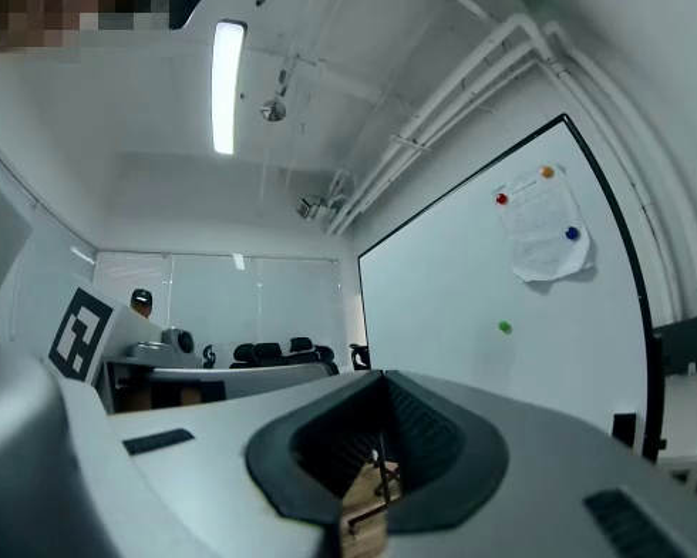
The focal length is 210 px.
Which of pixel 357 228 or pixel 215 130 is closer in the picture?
pixel 215 130

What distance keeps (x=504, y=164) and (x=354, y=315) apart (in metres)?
3.04

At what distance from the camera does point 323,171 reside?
10.697 ft

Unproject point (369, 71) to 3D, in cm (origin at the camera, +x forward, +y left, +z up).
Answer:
(161.6, -12.9, 206.3)

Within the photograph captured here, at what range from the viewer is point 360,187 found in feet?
7.81

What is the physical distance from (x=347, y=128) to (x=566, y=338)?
3.04m

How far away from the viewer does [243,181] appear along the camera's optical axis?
316.8cm

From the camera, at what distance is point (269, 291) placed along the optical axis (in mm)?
3018

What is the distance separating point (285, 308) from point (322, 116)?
8.465 feet

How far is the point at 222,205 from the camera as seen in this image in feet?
9.78

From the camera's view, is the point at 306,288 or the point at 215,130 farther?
the point at 306,288

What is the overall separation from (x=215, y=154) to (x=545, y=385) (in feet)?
13.29

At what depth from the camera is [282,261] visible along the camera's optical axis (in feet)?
10.46

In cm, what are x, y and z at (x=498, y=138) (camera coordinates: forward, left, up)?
(121.6, -112.9, 109.4)

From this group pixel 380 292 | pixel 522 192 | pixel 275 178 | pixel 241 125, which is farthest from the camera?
pixel 275 178

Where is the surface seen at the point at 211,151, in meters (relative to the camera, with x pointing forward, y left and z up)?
(2.645, 2.060, 1.803)

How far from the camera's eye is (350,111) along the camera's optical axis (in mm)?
2205

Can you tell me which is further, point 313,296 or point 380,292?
point 313,296

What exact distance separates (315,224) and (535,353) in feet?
11.41

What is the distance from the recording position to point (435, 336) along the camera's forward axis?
0.74 m

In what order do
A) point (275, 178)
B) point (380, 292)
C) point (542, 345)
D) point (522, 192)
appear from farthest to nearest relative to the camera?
point (275, 178)
point (380, 292)
point (522, 192)
point (542, 345)

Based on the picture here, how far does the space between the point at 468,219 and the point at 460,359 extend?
46.9cm

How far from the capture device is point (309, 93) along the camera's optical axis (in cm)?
195.9
